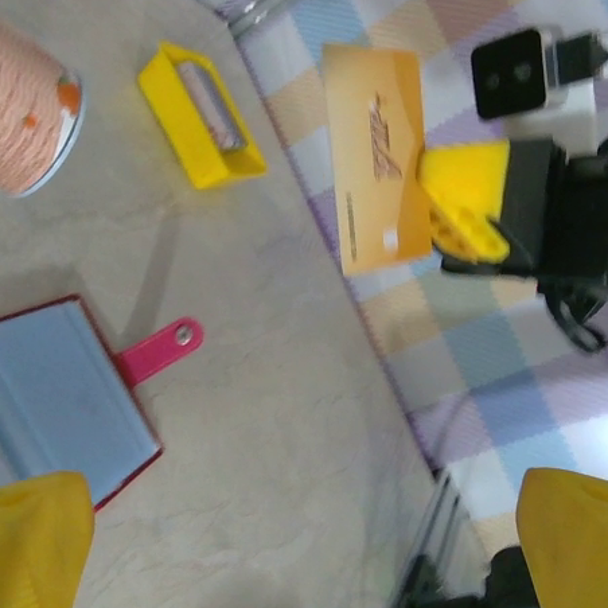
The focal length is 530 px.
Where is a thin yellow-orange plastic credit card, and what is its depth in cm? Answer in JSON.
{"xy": [373, 156], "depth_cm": 20.8}
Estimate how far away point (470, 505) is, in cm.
75.4
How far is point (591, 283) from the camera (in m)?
0.24
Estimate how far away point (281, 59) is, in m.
0.82
